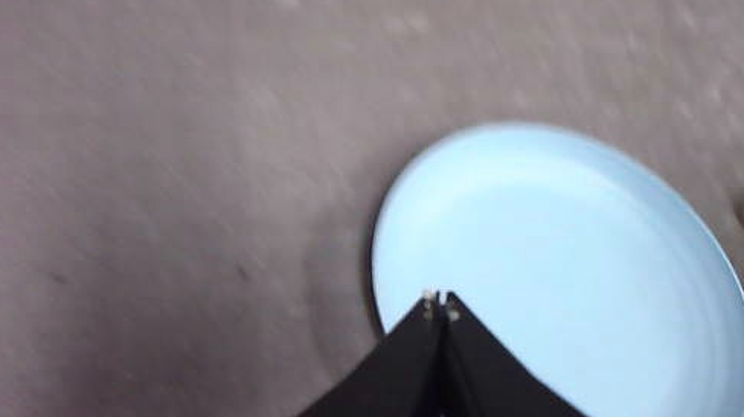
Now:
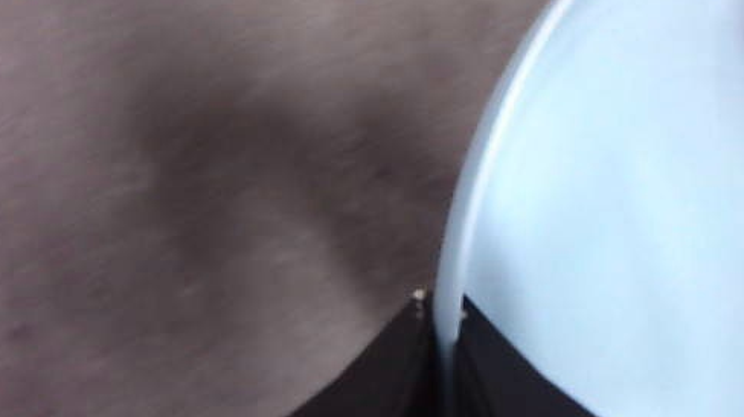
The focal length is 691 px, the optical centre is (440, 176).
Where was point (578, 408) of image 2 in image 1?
on the gripper
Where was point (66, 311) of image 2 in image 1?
[281, 273]
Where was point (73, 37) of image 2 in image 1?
[317, 97]
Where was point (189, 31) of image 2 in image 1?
[396, 112]
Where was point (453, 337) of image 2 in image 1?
on the gripper
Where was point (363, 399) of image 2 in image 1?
on the gripper
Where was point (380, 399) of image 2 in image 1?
on the gripper
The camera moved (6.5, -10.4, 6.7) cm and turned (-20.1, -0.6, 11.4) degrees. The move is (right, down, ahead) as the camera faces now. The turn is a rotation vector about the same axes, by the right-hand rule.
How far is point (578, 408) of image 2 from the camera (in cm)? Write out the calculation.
Match in image 1: it moves with the camera, so can't triangulate
Estimated depth ≈ 8.8 cm
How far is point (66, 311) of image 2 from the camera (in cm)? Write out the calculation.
Match in image 1: (281, 273)
Lens distortion: small
Corrected for the turn = (281, 273) rotated by (20.1, 0.6, -11.4) degrees = (286, 59)
Disparity in y = 59 − 311 = -252 px
Pixels from centre = 59 − 176 = -117 px
Depth = (focal length × move down − pixels from centre × move ahead) / disparity = (691 × (-10.4) − (-117) × 6.7) / (-252) = (-7186.4 − (-783.9)) / (-252) = -6402.5 / (-252) = 25.4 cm
